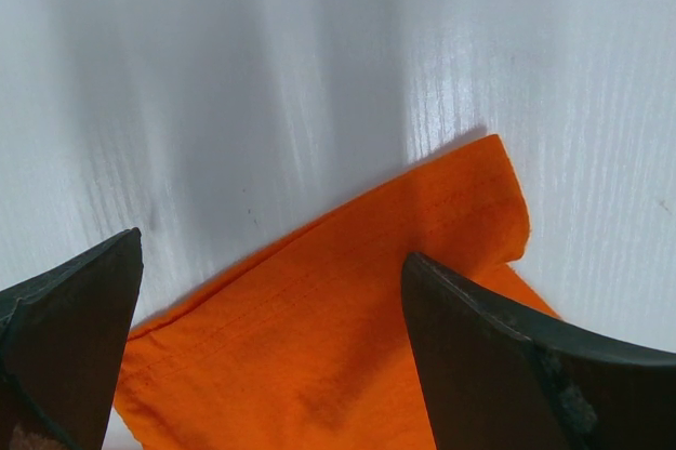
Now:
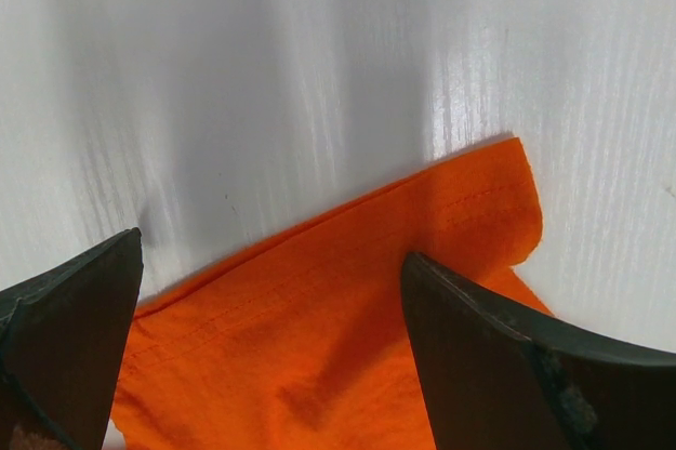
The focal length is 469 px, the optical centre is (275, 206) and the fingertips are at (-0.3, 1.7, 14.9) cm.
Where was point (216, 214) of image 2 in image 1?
[220, 219]
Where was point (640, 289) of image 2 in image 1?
[638, 296]
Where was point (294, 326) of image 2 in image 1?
[301, 328]
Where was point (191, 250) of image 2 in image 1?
[199, 258]
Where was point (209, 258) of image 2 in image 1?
[216, 268]
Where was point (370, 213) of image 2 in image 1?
[364, 214]
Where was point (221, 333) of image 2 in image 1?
[230, 340]
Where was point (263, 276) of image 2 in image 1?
[266, 282]
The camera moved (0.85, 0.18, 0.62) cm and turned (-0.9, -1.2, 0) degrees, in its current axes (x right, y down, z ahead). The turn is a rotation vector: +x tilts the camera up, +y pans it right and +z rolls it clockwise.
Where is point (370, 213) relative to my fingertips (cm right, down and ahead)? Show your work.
Same point in image 1: (364, 214)
Lens distortion: small
Corrected for the turn = (364, 214) rotated by (0.9, 1.2, 0) degrees = (374, 207)
Shift in y = 207 - 213 = -6 px, too small to triangulate
Depth: about 14.6 cm
Right of the camera = (x - centre x) * depth / focal length = (370 - 275) * 14.6 / 469 = 3.0 cm
Down from the camera = (y - centre y) * depth / focal length = (213 - 206) * 14.6 / 469 = 0.2 cm
Offset = (right, down, depth) - fingertips = (3.0, 0.2, 14.6) - (-0.3, 1.7, 14.9) = (3.3, -1.5, -0.3) cm
Between the fingers? maybe
